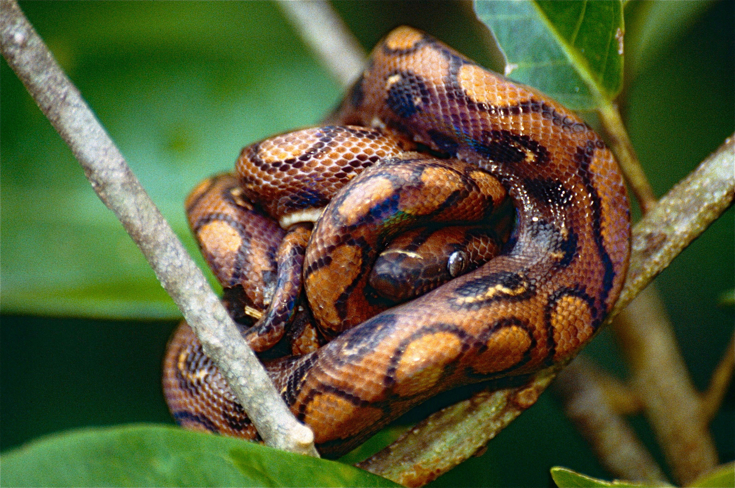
Q1. What distance is there between the spot at x=487, y=311 and the thin twig located at x=626, y=156?
1) 0.040 m
2) 0.064 m
3) 0.101 m
A1. 3

Q2. In this photo, does the thin twig located at x=626, y=156 lie less than 0.7 m from the point the shot was taken from?
1) No
2) Yes
A2. 2

Q3. Which lies at the greater depth: the spot at x=104, y=261 or the spot at x=490, y=248?
1) the spot at x=490, y=248
2) the spot at x=104, y=261
A3. 2

Q4. Please tell me the depth of the spot at x=126, y=207 as seen from the camera.
1) 0.354 m
2) 0.549 m
3) 0.228 m
A4. 3

Q5. Tell me the distance from the viewpoint to the spot at x=487, y=311.
1) 0.164 m
2) 0.369 m
3) 0.553 m
4) 0.246 m
A5. 4

